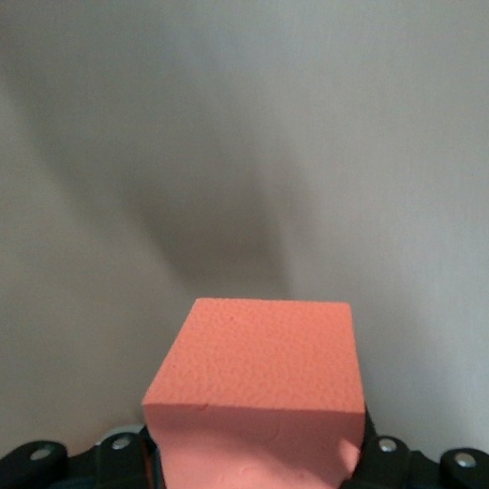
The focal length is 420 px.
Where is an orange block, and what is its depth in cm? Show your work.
Position in the image: (253, 402)
Edge pixels: (144, 406), (364, 406)
Span in pixels = 364 − 144 = 220 px
Actual span ≈ 5.7 cm
Distance = focal length × actual span ÷ span in pixels = 420 × 5.7 ÷ 220 = 10.9 cm
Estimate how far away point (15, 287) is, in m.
0.28
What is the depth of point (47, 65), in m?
0.24
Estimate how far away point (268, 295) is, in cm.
26.9
